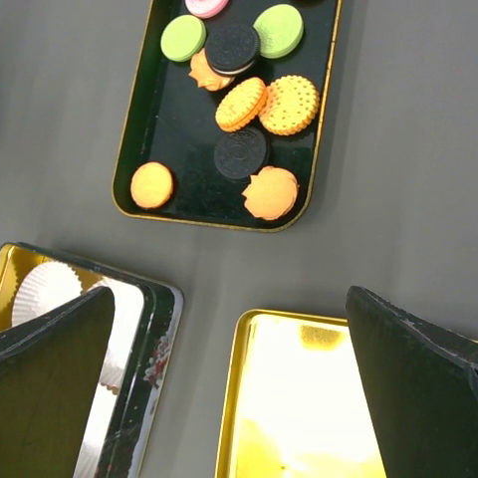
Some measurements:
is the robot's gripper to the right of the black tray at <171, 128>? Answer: Yes
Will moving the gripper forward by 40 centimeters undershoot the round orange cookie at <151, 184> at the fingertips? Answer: No
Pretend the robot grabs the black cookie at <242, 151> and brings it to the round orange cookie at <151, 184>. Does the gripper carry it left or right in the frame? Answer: Left
